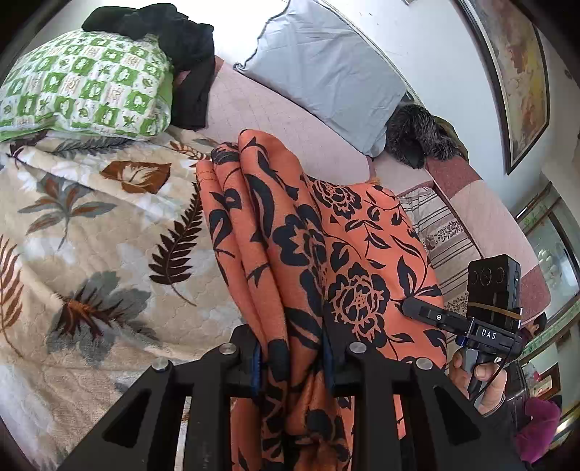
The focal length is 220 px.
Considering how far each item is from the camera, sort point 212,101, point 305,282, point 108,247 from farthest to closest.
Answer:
point 212,101, point 108,247, point 305,282

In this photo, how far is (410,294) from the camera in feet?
0.580

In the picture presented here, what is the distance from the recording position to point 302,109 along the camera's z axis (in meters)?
0.592

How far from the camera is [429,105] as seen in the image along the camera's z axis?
74.8cm

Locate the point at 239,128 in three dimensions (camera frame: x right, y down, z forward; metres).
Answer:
(-0.123, -0.297, 0.477)

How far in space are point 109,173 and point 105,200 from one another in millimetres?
53

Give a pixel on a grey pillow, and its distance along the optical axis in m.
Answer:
[326, 73], 0.518 m

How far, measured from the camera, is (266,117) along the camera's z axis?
1.642ft

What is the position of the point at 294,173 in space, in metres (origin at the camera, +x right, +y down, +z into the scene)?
(0.003, -0.052, 0.146)

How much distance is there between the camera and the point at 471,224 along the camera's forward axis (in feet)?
2.072

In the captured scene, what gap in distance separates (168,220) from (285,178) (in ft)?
0.834

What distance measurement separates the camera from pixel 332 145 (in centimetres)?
65.3

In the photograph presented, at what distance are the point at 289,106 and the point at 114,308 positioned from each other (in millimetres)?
633

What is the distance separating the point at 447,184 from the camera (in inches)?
28.60

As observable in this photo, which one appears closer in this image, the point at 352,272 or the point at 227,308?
the point at 352,272

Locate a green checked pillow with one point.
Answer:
[83, 90]

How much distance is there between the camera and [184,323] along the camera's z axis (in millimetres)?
247

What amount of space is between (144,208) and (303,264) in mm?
309

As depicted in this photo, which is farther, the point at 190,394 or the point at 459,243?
the point at 459,243
